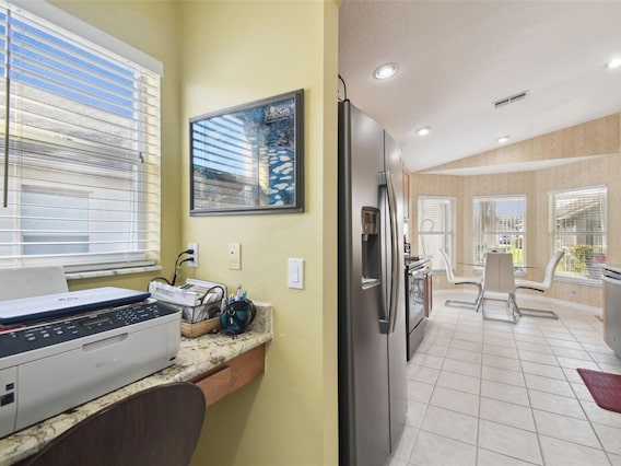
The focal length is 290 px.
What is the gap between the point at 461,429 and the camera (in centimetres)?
188

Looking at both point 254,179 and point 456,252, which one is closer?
point 254,179

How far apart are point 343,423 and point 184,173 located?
4.91 feet

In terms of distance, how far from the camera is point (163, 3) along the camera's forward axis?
153 cm

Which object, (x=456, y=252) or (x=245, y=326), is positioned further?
(x=456, y=252)

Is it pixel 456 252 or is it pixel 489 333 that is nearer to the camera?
pixel 489 333

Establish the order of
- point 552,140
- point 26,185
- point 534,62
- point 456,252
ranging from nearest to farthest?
1. point 26,185
2. point 534,62
3. point 552,140
4. point 456,252

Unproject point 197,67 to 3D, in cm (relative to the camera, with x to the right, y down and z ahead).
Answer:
(-60, -89, 156)

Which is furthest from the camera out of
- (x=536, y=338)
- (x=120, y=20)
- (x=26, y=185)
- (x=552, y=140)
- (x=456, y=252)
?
(x=456, y=252)

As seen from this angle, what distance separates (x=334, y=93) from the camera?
1.23 m

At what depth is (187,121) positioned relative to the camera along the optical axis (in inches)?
62.9

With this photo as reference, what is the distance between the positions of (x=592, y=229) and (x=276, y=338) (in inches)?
237

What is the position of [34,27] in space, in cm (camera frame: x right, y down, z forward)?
(-106, -79, 115)

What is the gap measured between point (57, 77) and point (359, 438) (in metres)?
2.02

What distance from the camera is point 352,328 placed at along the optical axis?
1.27 metres

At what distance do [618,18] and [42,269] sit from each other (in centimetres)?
403

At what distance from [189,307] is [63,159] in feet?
2.68

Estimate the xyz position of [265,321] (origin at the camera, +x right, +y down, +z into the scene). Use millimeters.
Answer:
(-198, 391, 1281)

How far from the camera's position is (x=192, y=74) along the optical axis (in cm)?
158

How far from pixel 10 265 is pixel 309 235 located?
1.11 m

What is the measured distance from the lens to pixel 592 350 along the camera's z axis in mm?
3034

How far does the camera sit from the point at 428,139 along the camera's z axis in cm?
403

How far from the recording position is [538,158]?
15.8ft
